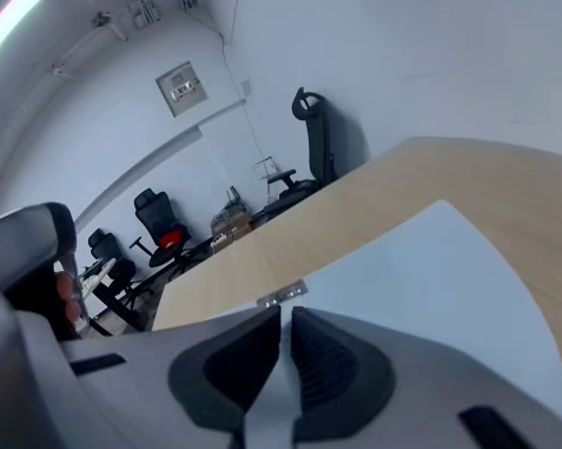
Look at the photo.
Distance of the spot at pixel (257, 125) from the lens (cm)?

Depth: 206.7 centimeters.

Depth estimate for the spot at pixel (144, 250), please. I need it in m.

Approximately 2.043 meters.

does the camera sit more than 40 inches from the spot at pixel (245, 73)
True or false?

True.

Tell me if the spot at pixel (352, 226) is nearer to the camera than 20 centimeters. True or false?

False.

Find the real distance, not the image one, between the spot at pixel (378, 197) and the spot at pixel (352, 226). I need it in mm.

~107 millimeters

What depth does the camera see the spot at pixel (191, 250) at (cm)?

Close to 246.7 centimeters.

